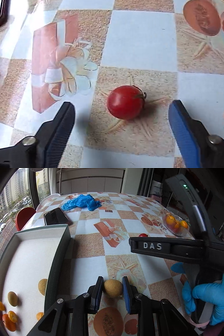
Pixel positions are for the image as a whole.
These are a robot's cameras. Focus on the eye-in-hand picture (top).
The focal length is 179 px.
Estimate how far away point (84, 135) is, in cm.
11.9
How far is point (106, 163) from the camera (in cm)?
10.8
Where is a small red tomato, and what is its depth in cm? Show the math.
Location: (125, 102)
Opposite edges: (107, 99), (144, 105)
Apparent span = √((144 − 107)² + (105 − 99)²) = 37 px
Physical span ≈ 2.5 cm
Distance from the camera = focal length × physical span ÷ apparent span = 179 × 2.5 ÷ 37 = 12.1 cm
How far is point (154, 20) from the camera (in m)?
0.17
